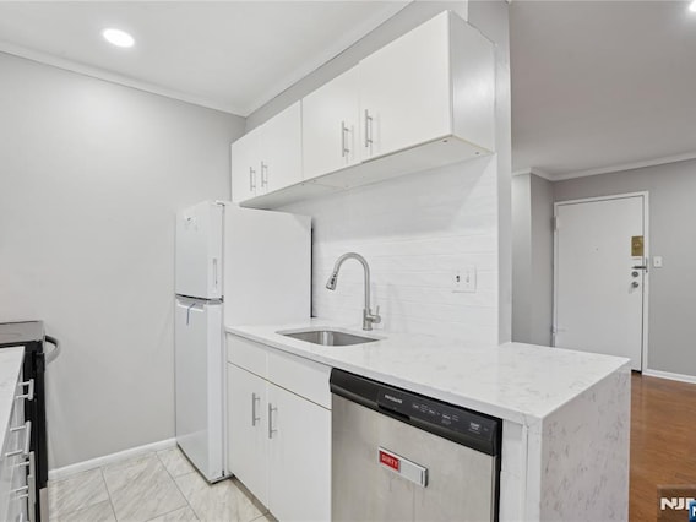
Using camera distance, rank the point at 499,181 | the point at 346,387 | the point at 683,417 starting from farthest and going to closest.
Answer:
the point at 683,417 > the point at 499,181 > the point at 346,387

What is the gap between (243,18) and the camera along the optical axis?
1935 mm

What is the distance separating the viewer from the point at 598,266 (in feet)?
15.5

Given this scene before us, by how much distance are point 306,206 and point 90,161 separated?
1.36 metres

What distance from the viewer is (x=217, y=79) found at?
2516mm

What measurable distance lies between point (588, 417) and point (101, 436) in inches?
102

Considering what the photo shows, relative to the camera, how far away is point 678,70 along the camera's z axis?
8.04ft

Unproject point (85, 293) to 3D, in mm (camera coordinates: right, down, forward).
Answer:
(-1594, 197, 2307)

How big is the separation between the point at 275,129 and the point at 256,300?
3.42ft

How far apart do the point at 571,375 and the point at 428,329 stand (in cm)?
75

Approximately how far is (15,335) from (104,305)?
0.73 meters

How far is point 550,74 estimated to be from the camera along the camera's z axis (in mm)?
2506

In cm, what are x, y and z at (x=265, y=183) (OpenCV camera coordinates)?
(-53, -50, 245)

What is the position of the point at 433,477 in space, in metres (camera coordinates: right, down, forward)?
(0.23, 0.58, 1.04)

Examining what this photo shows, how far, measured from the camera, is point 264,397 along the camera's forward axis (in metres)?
1.81

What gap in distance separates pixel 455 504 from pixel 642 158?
479cm

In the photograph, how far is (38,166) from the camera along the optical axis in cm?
217

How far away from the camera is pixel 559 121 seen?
330 centimetres

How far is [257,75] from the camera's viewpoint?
2500 millimetres

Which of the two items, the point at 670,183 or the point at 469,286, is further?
the point at 670,183

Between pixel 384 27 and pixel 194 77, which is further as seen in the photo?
pixel 194 77

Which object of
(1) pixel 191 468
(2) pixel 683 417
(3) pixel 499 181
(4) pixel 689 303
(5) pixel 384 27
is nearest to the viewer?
(3) pixel 499 181

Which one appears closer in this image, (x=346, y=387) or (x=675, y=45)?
(x=346, y=387)
